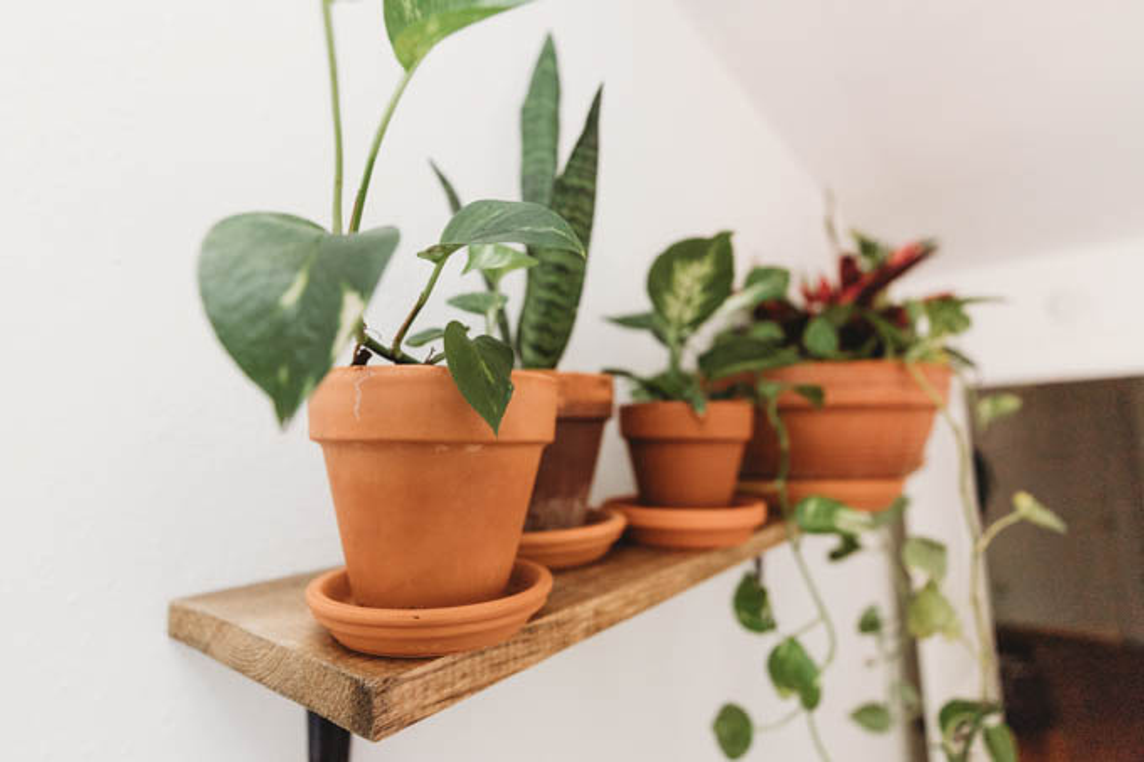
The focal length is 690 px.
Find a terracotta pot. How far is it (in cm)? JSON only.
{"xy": [428, 481], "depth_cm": 33.0}
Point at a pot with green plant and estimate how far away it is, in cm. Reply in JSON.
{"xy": [552, 320], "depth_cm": 46.7}
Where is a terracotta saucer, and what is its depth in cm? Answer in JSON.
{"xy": [428, 621], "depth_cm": 31.5}
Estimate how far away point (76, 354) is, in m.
0.396
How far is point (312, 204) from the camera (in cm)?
50.2
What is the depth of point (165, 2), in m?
0.446
